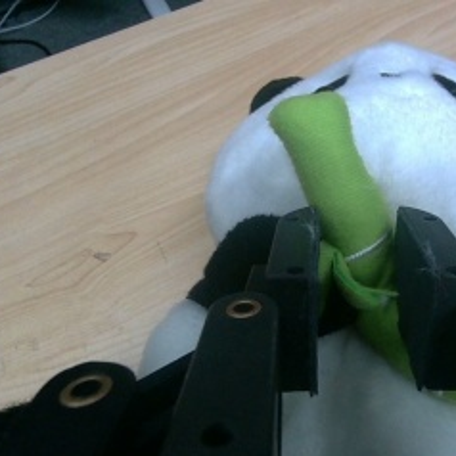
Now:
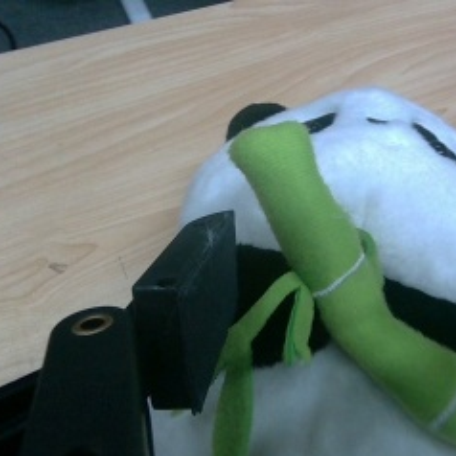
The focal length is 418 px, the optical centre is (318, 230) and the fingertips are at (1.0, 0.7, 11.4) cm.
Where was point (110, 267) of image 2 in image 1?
[150, 253]
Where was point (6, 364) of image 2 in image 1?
[61, 350]
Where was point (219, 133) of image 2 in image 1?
[246, 114]
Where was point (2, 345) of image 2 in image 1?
[57, 333]
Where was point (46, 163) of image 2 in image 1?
[85, 159]
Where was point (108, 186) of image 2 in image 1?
[142, 176]
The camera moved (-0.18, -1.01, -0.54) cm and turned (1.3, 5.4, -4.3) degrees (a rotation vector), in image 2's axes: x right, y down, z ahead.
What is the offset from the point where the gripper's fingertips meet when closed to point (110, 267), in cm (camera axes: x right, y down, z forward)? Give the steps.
Same point in image 1: (150, 253)
Lens distortion: small
With the camera's turn undone = (150, 253) rotated by (-1.3, -5.4, 4.3) degrees = (100, 249)
Parallax in y = 249 − 267 = -18 px
Pixels from centre = 249 − 230 = 19 px
Depth = (focal length × move down − pixels from centre × move ahead) / parallax = (418 × (-1.01) − 19 × (-0.54)) / (-18) = (-422.18 − (-10.26)) / (-18) = -411.92 / (-18) = 22.9 cm
Right of the camera = (x − centre x) × depth / focal length = (110 − 318) × 22.9 / 418 = -11.4 cm
Down from the camera = (y − centre y) × depth / focal length = (267 − 230) × 22.9 / 418 = 2.0 cm
Offset = (right, down, depth) − fingertips = (-11.4, 2.0, 22.9) − (1.0, 0.7, 11.4) = (-12.4, 1.3, 11.5) cm
Is that point where the fingertips would close? no
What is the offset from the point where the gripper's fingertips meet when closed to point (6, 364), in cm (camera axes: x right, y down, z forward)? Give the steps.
Same point in image 1: (61, 350)
Lens distortion: small
With the camera's turn undone = (61, 350) rotated by (-1.3, -5.4, 4.3) degrees = (-8, 346)
Parallax in y = 346 − 364 = -18 px
Pixels from centre = 346 − 230 = 116 px
Depth = (focal length × move down − pixels from centre × move ahead) / parallax = (418 × (-1.01) − 116 × (-0.54)) / (-18) = (-422.18 − (-62.64)) / (-18) = -359.54 / (-18) = 20.0 cm
Right of the camera ≈ -15.1 cm
Down from the camera ≈ 6.5 cm
Offset = (right, down, depth) − fingertips = (-15.1, 6.5, 20.0) − (1.0, 0.7, 11.4) = (-16.1, 5.8, 8.6) cm
Is that point where the fingertips would close? no
